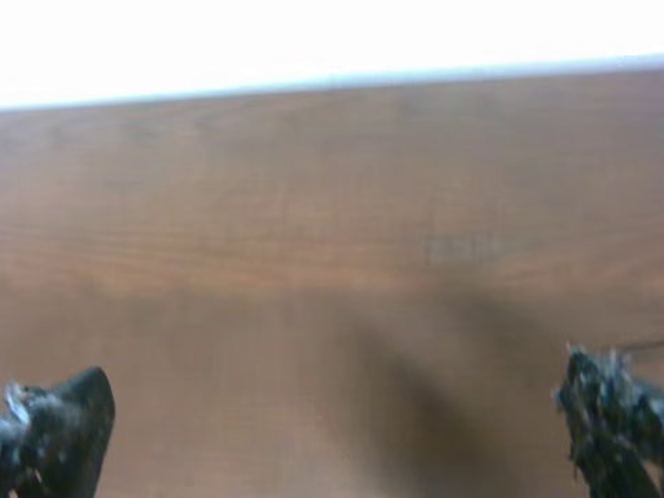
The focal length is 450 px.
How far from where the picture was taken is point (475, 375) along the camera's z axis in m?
0.303

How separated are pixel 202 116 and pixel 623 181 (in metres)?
0.470

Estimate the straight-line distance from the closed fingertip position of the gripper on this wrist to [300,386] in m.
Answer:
0.224

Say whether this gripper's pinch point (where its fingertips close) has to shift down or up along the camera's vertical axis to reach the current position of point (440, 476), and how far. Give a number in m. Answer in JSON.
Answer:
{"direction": "down", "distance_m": 0.099}

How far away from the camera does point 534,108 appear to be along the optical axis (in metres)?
0.506

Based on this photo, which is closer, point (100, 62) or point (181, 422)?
point (181, 422)

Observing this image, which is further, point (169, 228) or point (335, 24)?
point (335, 24)

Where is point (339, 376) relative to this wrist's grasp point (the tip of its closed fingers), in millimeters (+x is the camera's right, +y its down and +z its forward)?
(7, 54, 217)

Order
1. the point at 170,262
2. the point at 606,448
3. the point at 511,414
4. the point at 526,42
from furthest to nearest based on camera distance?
the point at 526,42
the point at 170,262
the point at 511,414
the point at 606,448

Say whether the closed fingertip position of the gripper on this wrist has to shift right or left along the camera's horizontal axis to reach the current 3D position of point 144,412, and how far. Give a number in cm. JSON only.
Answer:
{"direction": "left", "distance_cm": 12.8}

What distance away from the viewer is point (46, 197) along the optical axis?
19.09 inches

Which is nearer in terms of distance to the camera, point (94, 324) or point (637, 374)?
point (637, 374)

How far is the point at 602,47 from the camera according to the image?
531mm

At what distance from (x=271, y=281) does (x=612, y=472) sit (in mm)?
310

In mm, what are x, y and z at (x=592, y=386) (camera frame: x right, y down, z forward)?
(49, 26, 85)

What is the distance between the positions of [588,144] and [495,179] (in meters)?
0.111

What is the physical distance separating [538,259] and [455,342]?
4.21 inches

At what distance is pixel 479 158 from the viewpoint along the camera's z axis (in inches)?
18.01

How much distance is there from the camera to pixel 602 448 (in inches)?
3.23

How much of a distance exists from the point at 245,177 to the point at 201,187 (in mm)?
47

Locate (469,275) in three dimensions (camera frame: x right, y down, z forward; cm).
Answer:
(11.0, 2.2, 36.0)

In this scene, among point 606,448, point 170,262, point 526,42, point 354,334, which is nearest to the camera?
point 606,448

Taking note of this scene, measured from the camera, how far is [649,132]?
1.510 ft

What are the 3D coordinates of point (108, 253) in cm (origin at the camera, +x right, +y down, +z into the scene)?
(-20.9, 0.5, 41.5)

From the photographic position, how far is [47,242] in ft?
1.423

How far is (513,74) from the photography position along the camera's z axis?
0.561 m

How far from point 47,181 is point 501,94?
1.763ft
